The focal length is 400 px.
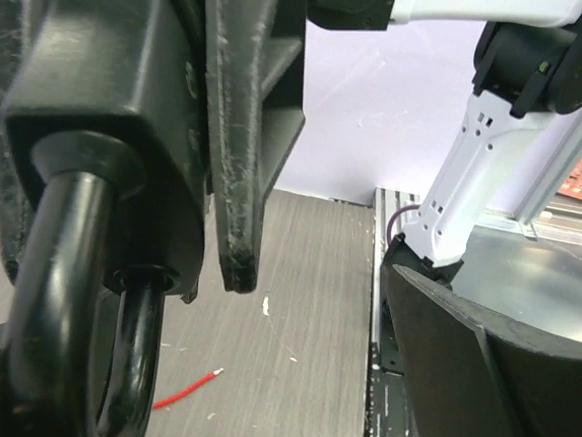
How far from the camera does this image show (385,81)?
694mm

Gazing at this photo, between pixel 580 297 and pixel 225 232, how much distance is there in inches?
30.97

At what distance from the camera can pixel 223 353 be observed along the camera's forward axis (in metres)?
0.51

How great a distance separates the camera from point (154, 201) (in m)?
0.07

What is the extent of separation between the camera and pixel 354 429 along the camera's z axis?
0.46m

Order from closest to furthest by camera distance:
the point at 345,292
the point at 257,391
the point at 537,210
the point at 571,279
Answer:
1. the point at 257,391
2. the point at 345,292
3. the point at 571,279
4. the point at 537,210

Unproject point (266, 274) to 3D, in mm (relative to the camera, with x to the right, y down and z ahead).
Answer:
(-38, 88, 619)

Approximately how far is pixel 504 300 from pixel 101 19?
70.6cm

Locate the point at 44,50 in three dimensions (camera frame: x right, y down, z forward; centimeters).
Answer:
(-3.6, -2.4, 5.6)

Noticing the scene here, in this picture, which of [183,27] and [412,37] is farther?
[412,37]

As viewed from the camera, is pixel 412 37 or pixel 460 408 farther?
pixel 412 37

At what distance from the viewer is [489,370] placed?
0.259 feet

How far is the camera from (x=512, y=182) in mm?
774

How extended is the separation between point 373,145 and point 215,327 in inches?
17.96

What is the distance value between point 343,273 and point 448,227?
23.6 centimetres

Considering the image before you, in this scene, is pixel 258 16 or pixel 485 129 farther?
pixel 485 129

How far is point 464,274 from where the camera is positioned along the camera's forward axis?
2.207 feet

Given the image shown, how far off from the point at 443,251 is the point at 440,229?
30 mm

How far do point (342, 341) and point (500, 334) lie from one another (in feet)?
1.60

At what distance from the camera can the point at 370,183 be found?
83.1 centimetres

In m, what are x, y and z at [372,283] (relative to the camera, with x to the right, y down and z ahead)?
(0.129, 0.103, 0.635)

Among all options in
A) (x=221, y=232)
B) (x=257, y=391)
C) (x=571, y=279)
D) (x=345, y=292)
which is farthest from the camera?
(x=571, y=279)

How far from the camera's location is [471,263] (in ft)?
2.28
